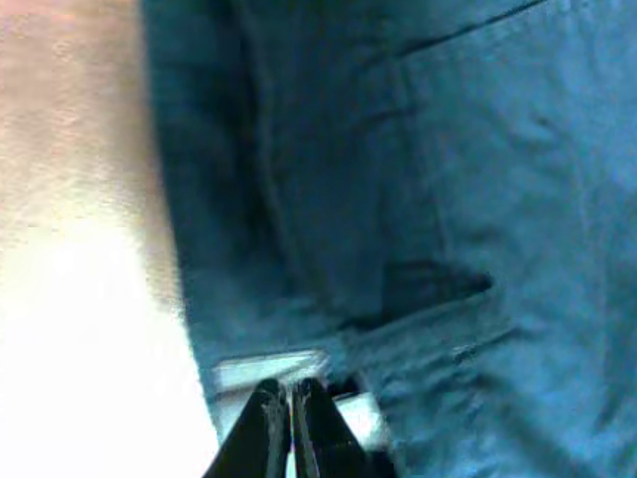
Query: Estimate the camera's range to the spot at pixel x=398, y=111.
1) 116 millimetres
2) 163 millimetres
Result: 2) 163 millimetres
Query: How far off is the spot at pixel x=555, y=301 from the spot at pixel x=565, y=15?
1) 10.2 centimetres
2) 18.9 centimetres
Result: 1) 10.2 centimetres
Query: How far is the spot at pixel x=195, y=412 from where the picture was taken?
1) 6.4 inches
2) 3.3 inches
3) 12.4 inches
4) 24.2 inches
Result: 1) 6.4 inches
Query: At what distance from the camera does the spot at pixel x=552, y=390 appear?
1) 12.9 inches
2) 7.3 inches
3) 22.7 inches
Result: 2) 7.3 inches
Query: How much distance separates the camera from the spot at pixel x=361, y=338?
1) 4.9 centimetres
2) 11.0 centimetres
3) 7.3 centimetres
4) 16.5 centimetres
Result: 4) 16.5 centimetres
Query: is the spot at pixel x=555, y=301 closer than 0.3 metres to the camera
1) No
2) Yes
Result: 2) Yes
